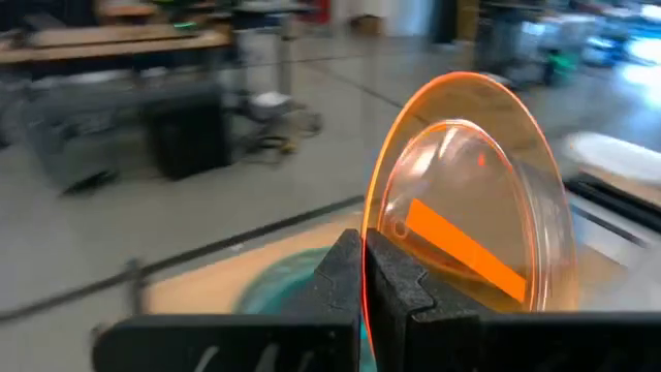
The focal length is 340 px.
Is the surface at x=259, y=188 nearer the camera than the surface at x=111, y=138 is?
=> yes
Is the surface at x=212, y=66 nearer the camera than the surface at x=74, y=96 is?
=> no
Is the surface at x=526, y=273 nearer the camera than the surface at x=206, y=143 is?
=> yes
